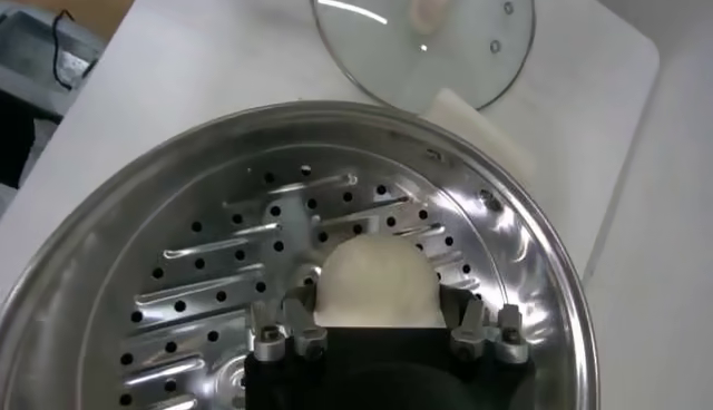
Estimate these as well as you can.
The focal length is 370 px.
Estimate depth: the perforated tray @ column 213, row 279.

0.228 m

Estimate depth: the surface at column 482, row 157.

0.193 m

Estimate depth: the surface at column 638, row 30.

0.525 m

Estimate depth: the surface at column 215, row 218.

0.229 m

Estimate depth: the surface at column 36, row 81.

0.819 m

Estimate depth: the surface at column 567, row 256.

0.203 m

